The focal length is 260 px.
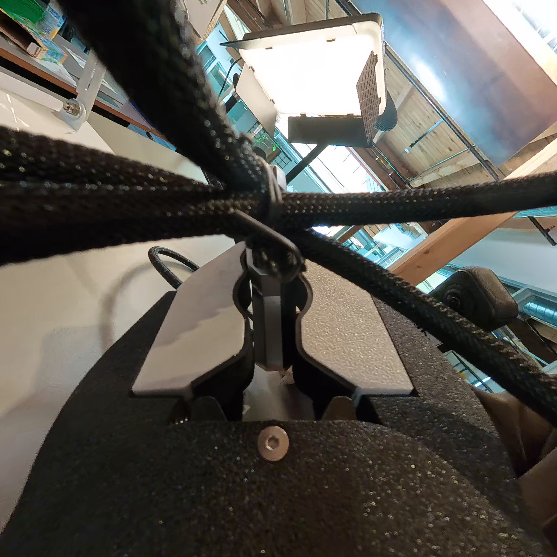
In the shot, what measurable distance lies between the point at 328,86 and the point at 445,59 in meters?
1.950

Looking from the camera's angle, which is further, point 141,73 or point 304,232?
point 304,232

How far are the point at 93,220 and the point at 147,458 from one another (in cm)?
4.3

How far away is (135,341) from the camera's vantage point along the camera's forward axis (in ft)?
0.247

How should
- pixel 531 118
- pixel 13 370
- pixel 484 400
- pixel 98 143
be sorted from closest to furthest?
pixel 13 370, pixel 98 143, pixel 484 400, pixel 531 118

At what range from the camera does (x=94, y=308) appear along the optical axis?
15.7 cm

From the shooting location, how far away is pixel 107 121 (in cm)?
35.6

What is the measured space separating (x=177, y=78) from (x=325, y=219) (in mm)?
42

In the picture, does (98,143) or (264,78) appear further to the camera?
(264,78)

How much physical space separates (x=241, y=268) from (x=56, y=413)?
0.100m

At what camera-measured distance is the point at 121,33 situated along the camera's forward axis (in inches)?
1.18

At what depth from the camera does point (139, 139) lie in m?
0.417

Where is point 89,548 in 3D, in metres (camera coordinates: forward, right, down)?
(0.040, -0.028, 0.039)

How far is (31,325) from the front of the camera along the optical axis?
125 mm

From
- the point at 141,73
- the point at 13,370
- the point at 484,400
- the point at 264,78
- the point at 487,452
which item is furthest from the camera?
the point at 264,78

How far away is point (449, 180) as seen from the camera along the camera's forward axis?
4581 millimetres

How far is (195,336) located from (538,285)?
3.689 meters

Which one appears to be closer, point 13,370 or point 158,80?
point 158,80

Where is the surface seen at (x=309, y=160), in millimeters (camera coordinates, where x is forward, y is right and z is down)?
(1550, 186, -721)

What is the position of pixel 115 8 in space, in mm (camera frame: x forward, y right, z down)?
(28, -19, -31)

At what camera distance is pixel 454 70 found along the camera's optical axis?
173.7 centimetres

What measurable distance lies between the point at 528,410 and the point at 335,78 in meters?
0.601

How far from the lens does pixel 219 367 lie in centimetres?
6.8
